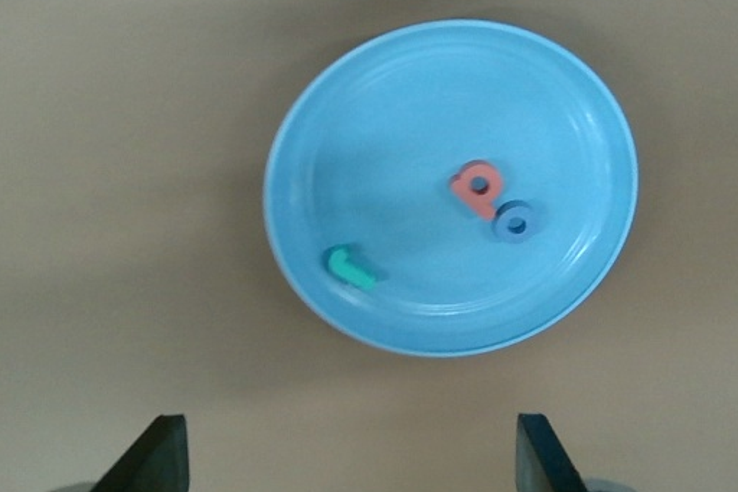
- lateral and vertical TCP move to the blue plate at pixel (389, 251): right 0.010 meters, up 0.026 meters
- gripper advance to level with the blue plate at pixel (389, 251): 0.172 meters
